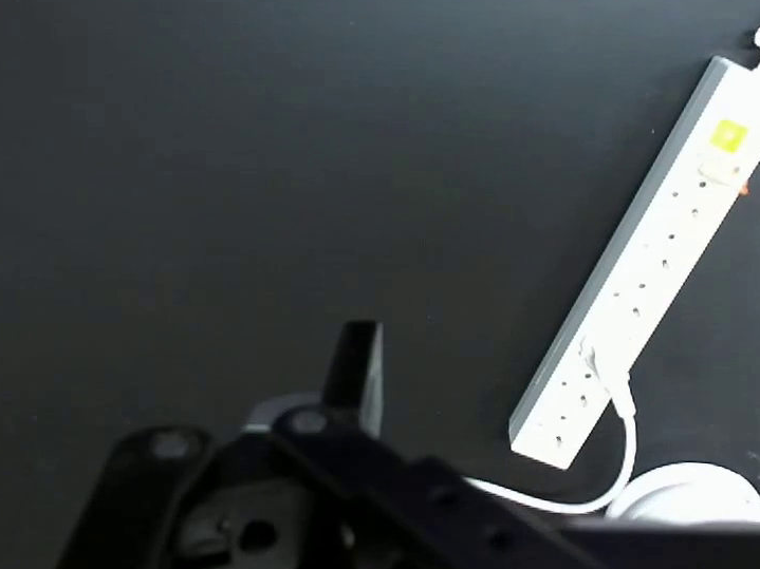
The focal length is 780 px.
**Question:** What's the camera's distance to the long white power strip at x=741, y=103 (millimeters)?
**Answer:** 495 mm

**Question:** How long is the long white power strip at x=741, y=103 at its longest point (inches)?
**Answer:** 12.7 in

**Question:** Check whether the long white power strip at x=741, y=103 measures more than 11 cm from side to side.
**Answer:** no

